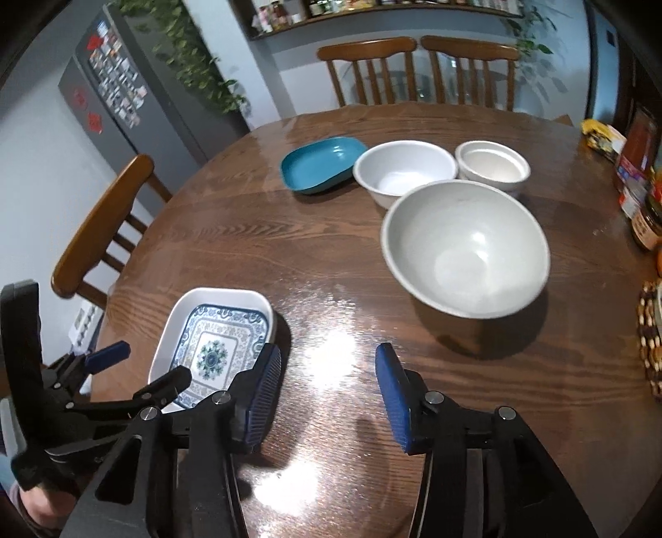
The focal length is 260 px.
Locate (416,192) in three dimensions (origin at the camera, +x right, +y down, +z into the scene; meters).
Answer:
(0.081, -0.083, 0.214)

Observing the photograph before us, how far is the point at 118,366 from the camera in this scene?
0.923 ft

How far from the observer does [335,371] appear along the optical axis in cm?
20.8

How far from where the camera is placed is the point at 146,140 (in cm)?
93.1

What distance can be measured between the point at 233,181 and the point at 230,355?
0.354 m

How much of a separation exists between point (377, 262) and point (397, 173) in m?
0.139

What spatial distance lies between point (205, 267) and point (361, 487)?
12.72 inches

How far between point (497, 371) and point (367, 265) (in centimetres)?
16.1

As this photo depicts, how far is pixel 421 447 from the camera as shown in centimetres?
6.4

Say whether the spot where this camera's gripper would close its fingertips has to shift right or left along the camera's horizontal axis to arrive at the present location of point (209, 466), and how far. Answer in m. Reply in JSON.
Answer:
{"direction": "left", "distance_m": 0.032}

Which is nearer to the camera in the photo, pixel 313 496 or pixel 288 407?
pixel 313 496

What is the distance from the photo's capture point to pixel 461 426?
0.062 meters

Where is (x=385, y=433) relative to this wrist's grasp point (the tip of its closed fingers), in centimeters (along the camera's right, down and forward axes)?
(4.3, 7.9, 4.0)

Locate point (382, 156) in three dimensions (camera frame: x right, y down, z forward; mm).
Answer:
(69, -161, 292)

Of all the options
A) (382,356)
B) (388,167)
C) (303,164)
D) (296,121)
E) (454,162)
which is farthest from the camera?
(296,121)

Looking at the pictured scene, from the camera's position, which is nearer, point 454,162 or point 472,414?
point 472,414

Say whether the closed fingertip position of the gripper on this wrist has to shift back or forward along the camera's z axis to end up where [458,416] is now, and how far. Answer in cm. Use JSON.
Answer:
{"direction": "back", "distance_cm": 6.3}

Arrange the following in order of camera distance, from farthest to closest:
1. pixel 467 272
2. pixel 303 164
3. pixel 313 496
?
pixel 303 164
pixel 467 272
pixel 313 496

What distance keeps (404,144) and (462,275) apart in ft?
0.604

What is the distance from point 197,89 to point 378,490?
1525 millimetres

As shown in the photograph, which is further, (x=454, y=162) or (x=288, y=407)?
(x=454, y=162)

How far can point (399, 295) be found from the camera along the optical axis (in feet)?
0.752

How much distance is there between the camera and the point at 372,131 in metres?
0.410

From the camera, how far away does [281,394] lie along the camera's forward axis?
208 millimetres

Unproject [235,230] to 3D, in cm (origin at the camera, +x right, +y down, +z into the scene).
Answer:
(-13.7, -7.8, 35.4)

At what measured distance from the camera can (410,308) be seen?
0.719 ft

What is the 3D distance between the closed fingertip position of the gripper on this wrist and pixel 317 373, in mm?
92
